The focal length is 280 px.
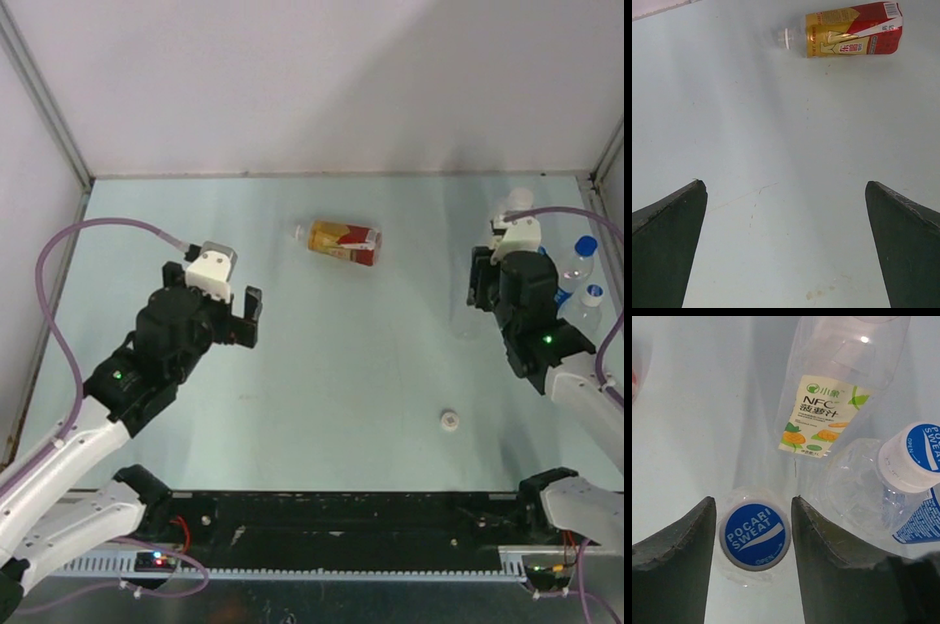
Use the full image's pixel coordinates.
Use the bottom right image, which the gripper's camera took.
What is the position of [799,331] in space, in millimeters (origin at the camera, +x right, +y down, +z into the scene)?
(9, -106, 212)

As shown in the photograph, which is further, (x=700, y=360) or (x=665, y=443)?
(x=700, y=360)

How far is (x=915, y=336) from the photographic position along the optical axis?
1.448ft

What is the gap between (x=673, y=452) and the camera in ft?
1.083

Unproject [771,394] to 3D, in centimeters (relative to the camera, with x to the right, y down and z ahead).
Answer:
(-2.1, -10.3, 37.5)

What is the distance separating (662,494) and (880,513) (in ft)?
0.813

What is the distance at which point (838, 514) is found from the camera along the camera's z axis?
0.188 metres

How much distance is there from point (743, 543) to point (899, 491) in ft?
0.278

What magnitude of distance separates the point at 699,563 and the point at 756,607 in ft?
0.718

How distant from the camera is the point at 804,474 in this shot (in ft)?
1.133

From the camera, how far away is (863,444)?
176 mm

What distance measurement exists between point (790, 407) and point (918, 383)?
0.861ft

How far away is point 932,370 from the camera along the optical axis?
0.424m

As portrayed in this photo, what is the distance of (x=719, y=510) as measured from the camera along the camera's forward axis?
1.041 ft

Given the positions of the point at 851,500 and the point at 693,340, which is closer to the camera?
the point at 851,500

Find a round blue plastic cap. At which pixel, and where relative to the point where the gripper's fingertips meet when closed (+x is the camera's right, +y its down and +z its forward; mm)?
(754, 535), offset (5, 9, -37)

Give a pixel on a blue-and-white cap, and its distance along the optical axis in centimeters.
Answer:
(923, 454), 13.1 centimeters

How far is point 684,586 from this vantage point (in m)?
0.083

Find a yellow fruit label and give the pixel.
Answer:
(826, 393)

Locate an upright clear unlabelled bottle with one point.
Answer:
(749, 492)
